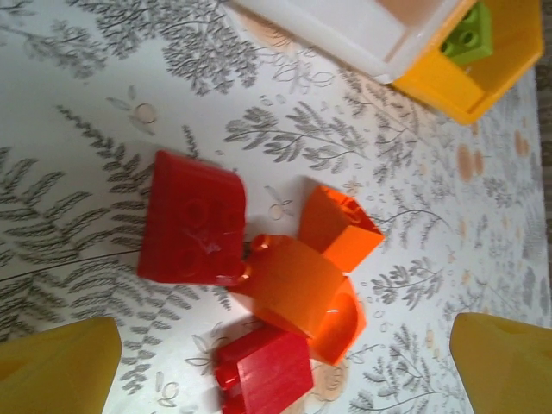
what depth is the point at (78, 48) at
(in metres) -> ~0.112 metres
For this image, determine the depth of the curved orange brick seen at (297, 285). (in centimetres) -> ~13.4 centimetres
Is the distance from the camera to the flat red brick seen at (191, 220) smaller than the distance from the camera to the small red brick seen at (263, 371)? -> yes
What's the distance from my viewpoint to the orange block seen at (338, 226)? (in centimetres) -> ~15.7 centimetres
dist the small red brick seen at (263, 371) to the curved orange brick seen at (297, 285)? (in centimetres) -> ~3.8 centimetres
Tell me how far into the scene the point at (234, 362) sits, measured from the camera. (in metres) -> ~0.130 metres
